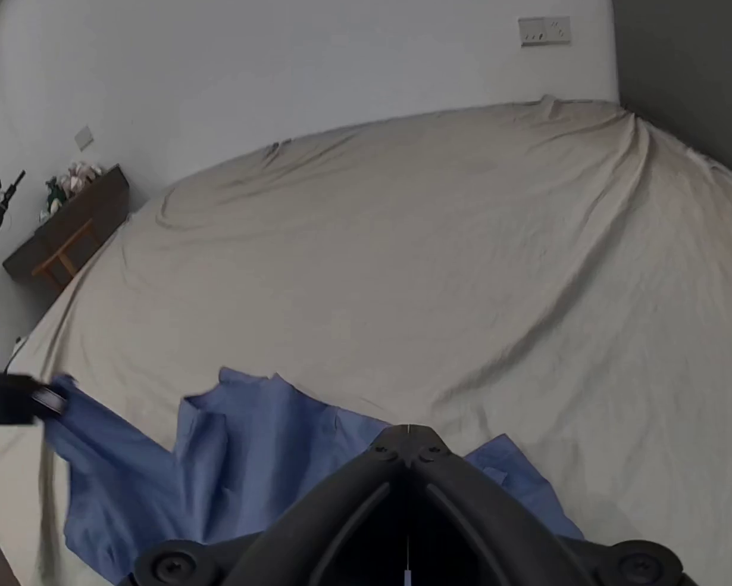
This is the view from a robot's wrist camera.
Can you tell me which is farther away, the point at (458, 316) or the point at (226, 151)? Format: JSON
Answer: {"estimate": "point at (226, 151)"}
How far is the point at (565, 498) from where the picture was taken (cm)? Format: JSON
Answer: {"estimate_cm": 18.8}
Report the depth value at the point at (543, 149). Give it in cm. Format: JSON
Answer: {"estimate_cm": 61.2}
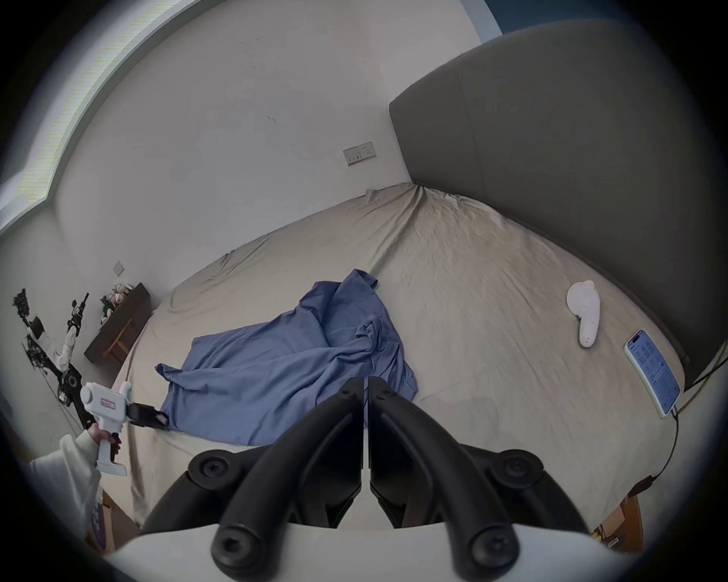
Can you tell me which is farther away, the point at (466, 359) or the point at (331, 125)? Format: JSON
Answer: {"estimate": "point at (331, 125)"}
How far is the point at (548, 253) from where the picture was taken (cm)? Format: JSON
Answer: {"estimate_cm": 36.1}
Report the depth value at the point at (487, 138). Give it in cm. Format: JSON
Answer: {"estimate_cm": 41.8}
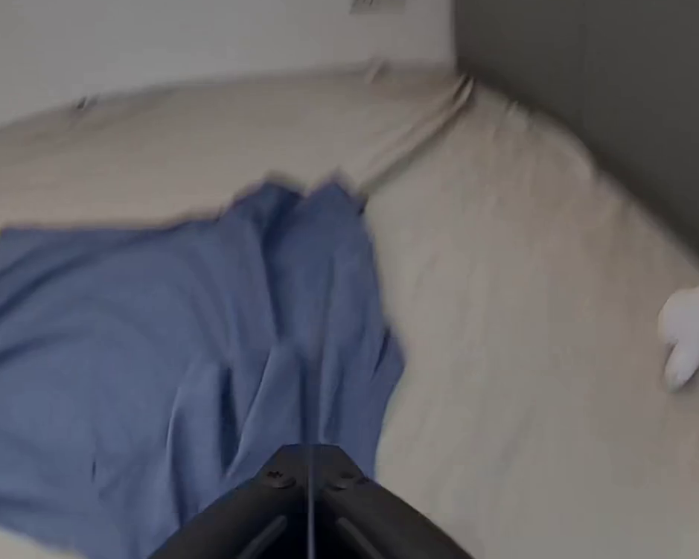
Can you tell me which is farther away, the point at (550, 42) or the point at (443, 400)? Format: JSON
Answer: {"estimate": "point at (550, 42)"}
How far is the point at (556, 170) from where the picture was taken (cm)? Format: JSON
Answer: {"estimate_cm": 69.0}
Report the depth value at the point at (294, 78). Give it in cm. Format: JSON
Answer: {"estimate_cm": 124.3}
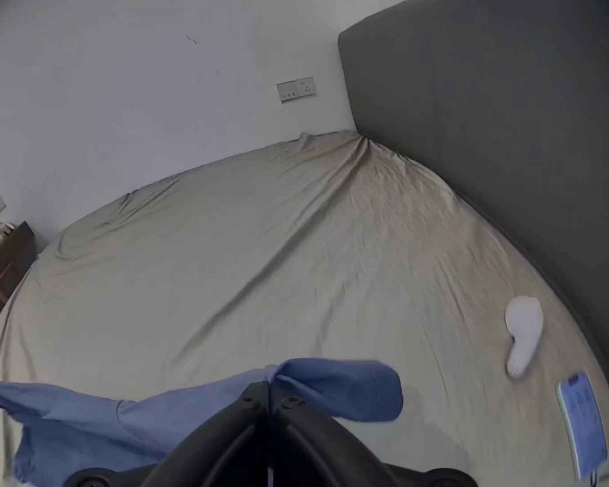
Can you tell me which is farther away, the point at (366, 269) or the point at (213, 435)? Format: JSON
Answer: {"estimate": "point at (366, 269)"}
How far is the point at (430, 311) from where the picture was taken (cm)? Format: JSON
Answer: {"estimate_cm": 33.9}
Report the depth value at the point at (106, 156). Give it in cm. Format: JSON
Answer: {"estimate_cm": 105.8}
